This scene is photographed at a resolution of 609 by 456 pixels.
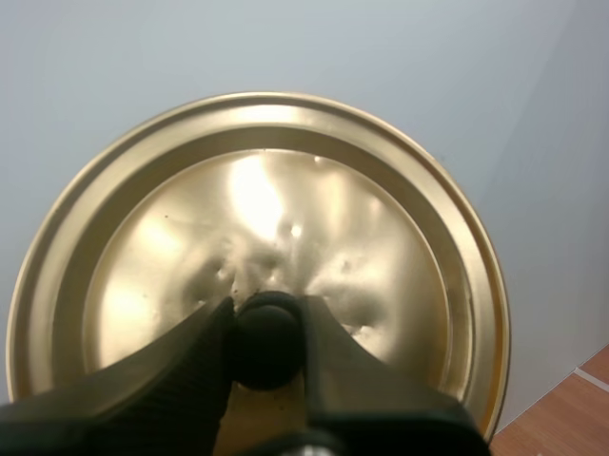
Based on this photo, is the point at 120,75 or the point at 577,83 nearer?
the point at 120,75

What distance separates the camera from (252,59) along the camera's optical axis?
0.345m

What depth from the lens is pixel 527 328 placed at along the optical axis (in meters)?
0.562

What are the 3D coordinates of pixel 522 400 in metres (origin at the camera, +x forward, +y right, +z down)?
(0.592, 0.342, 0.281)

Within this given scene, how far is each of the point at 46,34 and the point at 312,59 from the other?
0.735 ft

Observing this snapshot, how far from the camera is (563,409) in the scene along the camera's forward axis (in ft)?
1.880

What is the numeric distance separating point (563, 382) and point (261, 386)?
69.4 centimetres

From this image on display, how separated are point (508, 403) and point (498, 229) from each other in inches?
11.60

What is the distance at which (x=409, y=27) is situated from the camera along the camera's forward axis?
399 millimetres

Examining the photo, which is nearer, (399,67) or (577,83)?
(399,67)

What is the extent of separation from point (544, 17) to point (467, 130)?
17.8cm

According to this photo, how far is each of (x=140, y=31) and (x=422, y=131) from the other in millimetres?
302

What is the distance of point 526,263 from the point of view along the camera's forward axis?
533 mm

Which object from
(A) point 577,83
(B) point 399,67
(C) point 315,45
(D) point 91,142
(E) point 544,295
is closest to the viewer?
(D) point 91,142

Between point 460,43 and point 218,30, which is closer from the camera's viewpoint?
point 218,30

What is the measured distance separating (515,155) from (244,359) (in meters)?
0.489

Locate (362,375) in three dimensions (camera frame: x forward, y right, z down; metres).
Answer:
(0.070, 0.010, 0.028)

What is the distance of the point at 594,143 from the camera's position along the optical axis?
1.750 feet

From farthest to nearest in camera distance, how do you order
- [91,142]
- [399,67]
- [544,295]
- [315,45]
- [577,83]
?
[544,295]
[577,83]
[399,67]
[315,45]
[91,142]

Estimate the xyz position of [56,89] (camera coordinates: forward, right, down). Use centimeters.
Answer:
(29.5, -20.5, -11.1)

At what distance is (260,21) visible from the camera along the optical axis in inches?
13.49

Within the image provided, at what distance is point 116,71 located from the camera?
0.308m

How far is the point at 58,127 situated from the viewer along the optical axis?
0.298m
